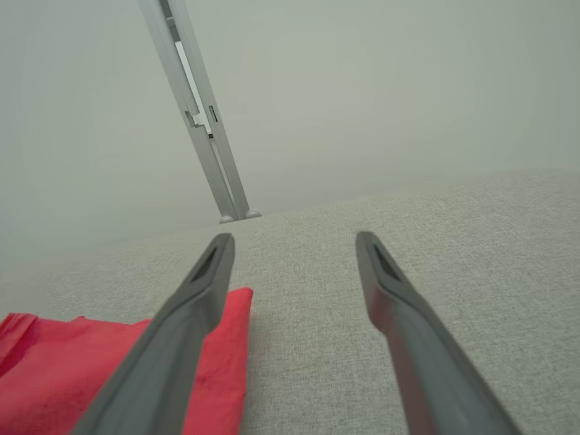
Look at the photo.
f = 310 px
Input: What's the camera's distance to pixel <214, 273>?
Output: around 8.7 cm
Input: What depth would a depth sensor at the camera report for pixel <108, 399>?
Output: around 5.4 cm
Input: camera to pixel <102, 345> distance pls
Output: around 20.4 cm
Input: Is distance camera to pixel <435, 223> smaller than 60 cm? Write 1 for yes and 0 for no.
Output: 1
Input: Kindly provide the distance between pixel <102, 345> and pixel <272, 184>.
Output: around 56.5 cm
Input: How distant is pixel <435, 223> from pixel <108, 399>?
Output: around 34.5 cm
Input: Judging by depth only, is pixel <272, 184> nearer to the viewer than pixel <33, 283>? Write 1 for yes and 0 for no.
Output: 0
